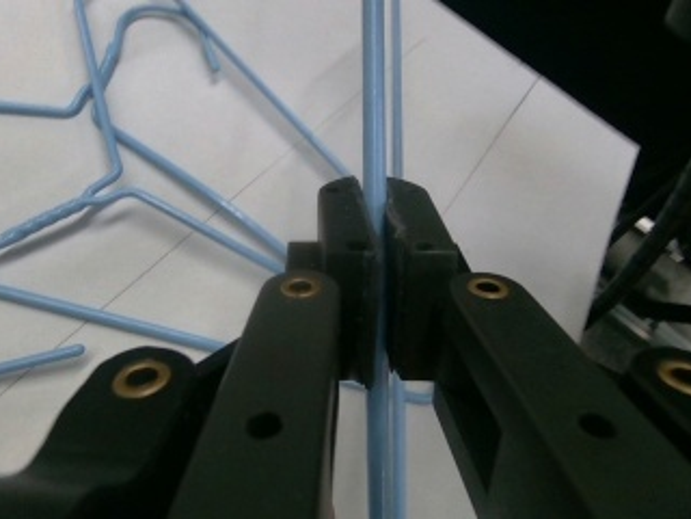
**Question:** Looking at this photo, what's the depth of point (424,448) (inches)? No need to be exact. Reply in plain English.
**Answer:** In camera coordinates, point (424,448) has a depth of 8 in.

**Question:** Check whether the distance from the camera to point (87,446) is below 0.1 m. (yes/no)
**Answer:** yes

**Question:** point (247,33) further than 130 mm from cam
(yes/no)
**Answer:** yes

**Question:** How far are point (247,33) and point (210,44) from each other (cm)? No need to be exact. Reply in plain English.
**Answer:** Between point (247,33) and point (210,44), the distance is 3 cm.

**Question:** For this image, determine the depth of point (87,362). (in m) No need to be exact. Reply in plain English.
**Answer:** In this image, the depth of point (87,362) is roughly 0.18 m.

